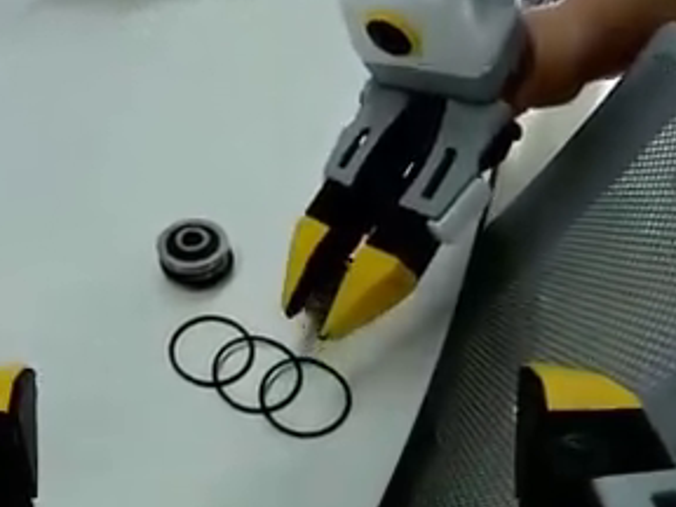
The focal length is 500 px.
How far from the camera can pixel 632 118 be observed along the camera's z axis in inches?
9.20

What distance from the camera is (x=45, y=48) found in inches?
20.24

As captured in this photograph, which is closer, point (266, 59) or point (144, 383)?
point (144, 383)

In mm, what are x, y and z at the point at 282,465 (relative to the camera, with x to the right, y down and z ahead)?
(-23, 98, 212)

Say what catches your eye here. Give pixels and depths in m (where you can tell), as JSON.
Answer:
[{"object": "wheel", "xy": [193, 254], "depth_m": 0.272}, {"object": "rings", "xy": [259, 379]}]

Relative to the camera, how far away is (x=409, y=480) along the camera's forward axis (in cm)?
21.6

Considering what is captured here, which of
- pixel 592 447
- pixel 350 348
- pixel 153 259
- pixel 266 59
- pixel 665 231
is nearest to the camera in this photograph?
pixel 592 447

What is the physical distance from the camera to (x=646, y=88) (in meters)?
0.225

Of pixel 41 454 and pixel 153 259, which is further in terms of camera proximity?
pixel 153 259

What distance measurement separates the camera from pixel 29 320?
0.245 meters

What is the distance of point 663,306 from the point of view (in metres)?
0.176

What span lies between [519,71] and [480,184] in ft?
0.219

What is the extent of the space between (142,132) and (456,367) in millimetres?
310

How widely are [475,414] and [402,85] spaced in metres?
0.171

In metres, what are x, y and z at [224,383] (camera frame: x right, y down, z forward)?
(-0.055, 0.067, 0.238)

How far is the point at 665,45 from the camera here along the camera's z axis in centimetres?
21.0

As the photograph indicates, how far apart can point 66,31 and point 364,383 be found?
61.2 centimetres

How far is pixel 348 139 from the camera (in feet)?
0.832
